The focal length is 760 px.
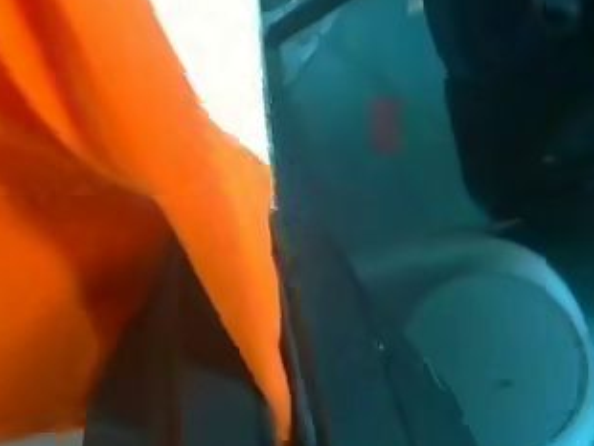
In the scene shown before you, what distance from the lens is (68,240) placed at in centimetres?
8.0

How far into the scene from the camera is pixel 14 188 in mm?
80

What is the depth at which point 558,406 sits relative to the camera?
0.269 meters

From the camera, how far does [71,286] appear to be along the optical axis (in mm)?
80

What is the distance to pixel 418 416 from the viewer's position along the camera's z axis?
0.219 feet

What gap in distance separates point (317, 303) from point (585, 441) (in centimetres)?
22.8

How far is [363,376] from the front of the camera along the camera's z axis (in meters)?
0.066

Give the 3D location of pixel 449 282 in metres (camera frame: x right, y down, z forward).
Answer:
(0.053, 0.021, 0.284)

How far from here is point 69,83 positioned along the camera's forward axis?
6.9cm

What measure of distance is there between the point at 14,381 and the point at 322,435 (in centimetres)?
3.5

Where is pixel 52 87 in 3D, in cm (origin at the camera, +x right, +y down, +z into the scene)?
(-2.4, -1.3, 7.1)

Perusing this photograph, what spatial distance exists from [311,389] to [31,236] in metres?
0.035

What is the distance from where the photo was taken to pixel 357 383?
6.6 centimetres

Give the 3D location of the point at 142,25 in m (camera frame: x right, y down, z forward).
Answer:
(-0.014, -0.018, 0.067)

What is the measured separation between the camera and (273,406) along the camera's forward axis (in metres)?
0.071

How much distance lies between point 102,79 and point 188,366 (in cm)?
2.8
